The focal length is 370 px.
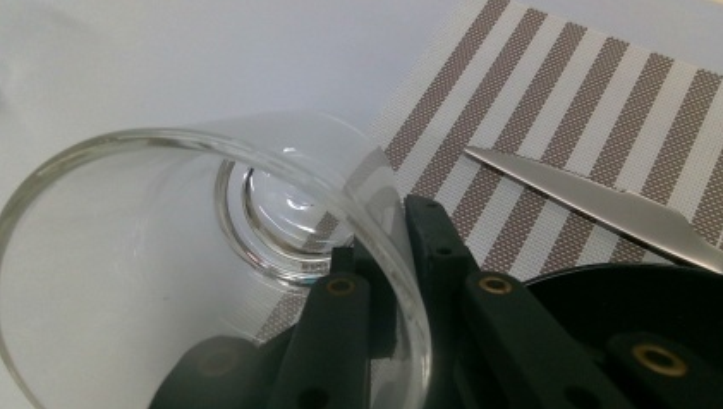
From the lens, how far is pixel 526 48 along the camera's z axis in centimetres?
20.5

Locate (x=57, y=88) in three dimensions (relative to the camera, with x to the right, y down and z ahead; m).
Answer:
(-0.190, -0.073, 0.232)

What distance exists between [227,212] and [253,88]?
3.13 inches

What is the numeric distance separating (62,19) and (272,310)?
251 millimetres

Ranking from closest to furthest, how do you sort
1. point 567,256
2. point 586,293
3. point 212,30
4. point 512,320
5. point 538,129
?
point 512,320
point 586,293
point 567,256
point 538,129
point 212,30

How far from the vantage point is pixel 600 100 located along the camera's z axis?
19.0cm

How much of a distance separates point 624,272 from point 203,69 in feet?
0.77

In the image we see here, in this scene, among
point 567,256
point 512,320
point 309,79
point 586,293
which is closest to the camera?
point 512,320

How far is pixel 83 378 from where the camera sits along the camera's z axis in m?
0.15

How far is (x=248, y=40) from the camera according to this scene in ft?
0.75

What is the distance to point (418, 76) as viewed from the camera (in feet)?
0.68

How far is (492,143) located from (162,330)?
178mm

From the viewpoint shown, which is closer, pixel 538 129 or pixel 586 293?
pixel 586 293

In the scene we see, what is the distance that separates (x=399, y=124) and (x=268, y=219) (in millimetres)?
83

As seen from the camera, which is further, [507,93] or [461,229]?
[507,93]

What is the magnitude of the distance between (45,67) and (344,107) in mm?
200

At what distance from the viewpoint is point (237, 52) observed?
225 millimetres

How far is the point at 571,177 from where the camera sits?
17.5 cm

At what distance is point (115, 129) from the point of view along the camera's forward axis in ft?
0.71

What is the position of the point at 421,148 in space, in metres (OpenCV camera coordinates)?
(0.031, -0.029, 0.191)

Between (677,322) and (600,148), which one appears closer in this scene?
(677,322)

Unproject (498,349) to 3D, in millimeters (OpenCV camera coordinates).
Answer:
(21, 22, 56)

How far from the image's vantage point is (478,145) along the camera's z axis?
18.8cm
